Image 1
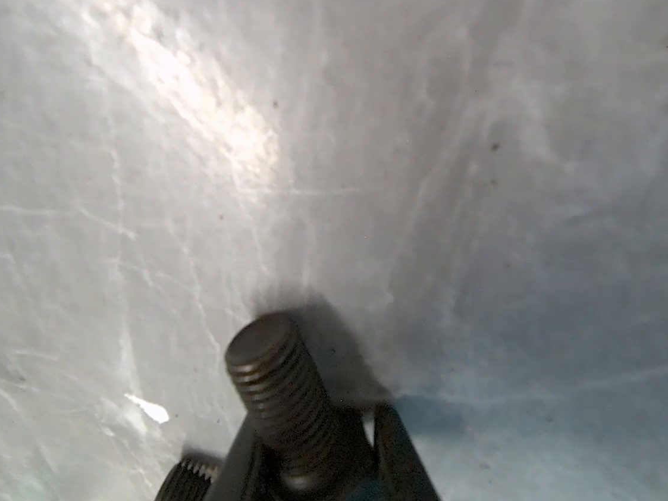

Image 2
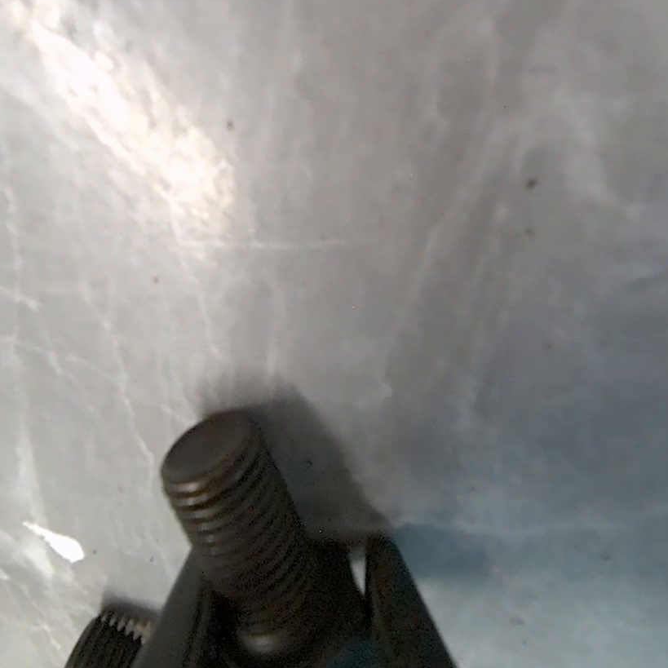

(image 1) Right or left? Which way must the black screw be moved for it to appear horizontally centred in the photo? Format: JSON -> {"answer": "right"}
